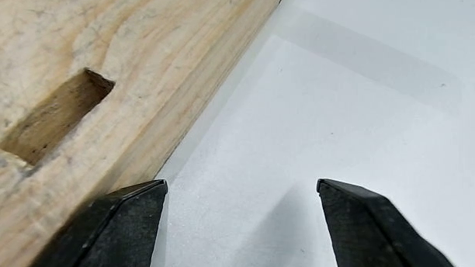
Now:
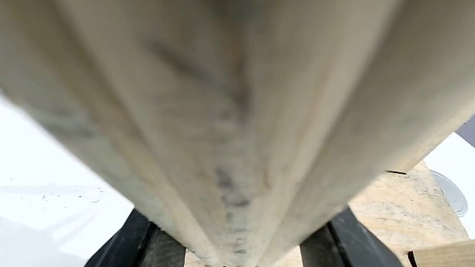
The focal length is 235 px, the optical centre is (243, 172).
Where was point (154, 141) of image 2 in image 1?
out of view
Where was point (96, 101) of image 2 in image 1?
out of view
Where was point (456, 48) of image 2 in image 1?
out of view
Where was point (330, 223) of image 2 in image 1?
on the gripper
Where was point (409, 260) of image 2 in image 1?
out of view
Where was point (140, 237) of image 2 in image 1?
on the gripper
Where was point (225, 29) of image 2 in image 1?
out of view
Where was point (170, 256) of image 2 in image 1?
on the gripper
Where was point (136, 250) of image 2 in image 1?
on the gripper
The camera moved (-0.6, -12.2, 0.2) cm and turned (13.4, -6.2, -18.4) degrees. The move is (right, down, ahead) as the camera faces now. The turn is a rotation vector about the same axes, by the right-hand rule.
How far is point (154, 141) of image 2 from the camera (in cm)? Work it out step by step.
Same point in image 1: out of view, so can't triangulate
Depth by eye ≈ 4.1 cm
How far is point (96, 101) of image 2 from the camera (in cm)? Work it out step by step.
Same point in image 1: out of view, so can't triangulate
Depth by eye ≈ 3.6 cm
